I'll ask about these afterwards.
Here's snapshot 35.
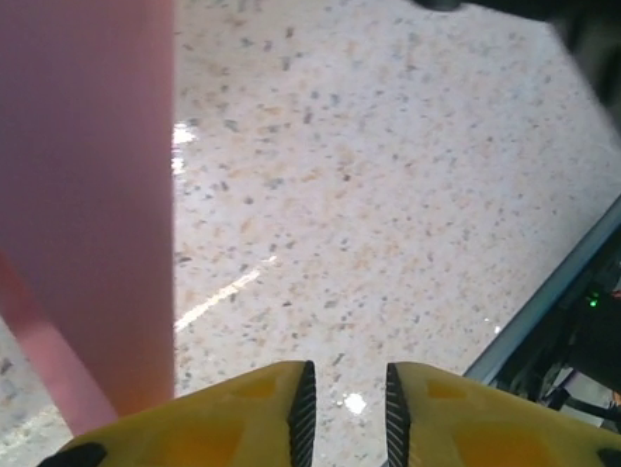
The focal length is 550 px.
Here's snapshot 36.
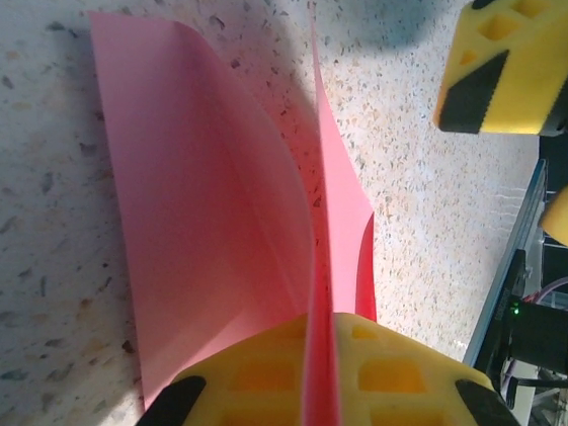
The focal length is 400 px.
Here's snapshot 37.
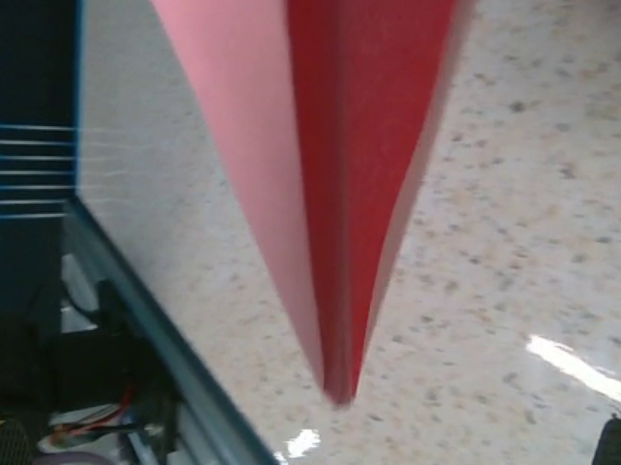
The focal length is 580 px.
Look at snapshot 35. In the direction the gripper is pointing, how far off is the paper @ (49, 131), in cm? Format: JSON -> {"answer_cm": 1.8}
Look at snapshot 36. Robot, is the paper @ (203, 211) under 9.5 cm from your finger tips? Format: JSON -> {"answer": true}
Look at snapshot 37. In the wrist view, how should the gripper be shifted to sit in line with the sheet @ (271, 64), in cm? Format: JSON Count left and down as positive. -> {"left_cm": 0.5, "down_cm": -5.8}
